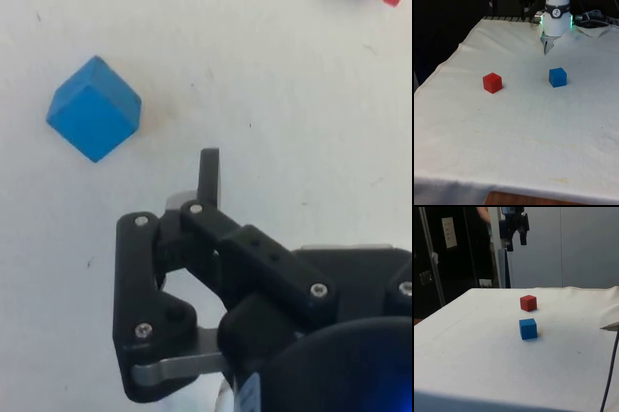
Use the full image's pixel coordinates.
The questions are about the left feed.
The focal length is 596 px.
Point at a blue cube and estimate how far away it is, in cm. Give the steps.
Position in the image: (93, 109)
Edges: (65, 81), (124, 140)
Span in pixels = √((124 - 65)² + (140 - 81)²) = 83 px
Actual span ≈ 6.6 cm
Distance from the camera = focal length × actual span / span in pixels = 596 × 6.6 / 83 = 47.4 cm
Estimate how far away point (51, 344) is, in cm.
68.9
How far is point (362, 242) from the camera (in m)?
0.624
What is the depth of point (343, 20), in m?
0.472
